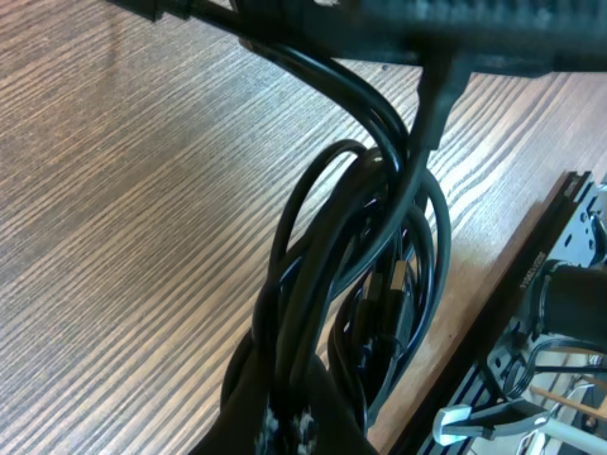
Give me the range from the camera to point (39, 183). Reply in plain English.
Roughly 17.0 centimeters from the viewpoint.

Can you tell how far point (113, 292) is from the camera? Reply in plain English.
19.1 centimeters from the camera.

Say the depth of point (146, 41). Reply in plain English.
Roughly 19.0 centimeters from the viewpoint.

